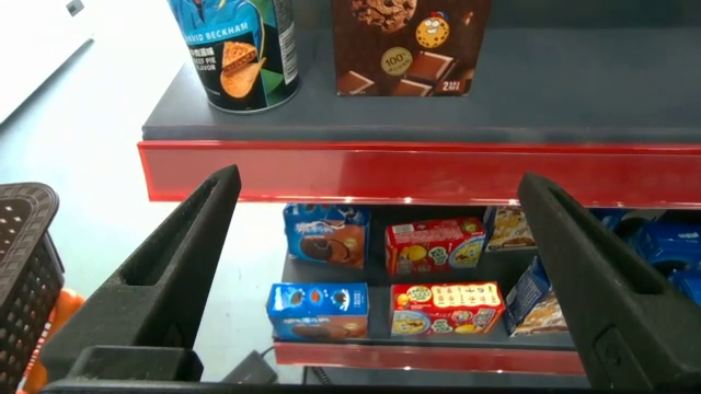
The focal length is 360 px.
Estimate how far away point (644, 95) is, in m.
0.23
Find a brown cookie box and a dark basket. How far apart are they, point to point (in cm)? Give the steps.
Brown cookie box: at (408, 44), depth ≈ 20.5 cm
Dark basket: at (27, 274), depth ≈ 25.1 cm
Offset across the image ≈ 29.7 cm
Depth offset = 25.1 − 20.5 = 4.6 cm
Distance = √(offset across the image² + depth offset²) = √(29.7² + 4.6²) = 30.1 cm
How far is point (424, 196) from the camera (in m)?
0.22
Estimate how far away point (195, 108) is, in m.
0.23
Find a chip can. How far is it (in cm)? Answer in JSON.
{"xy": [236, 49], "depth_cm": 19.8}
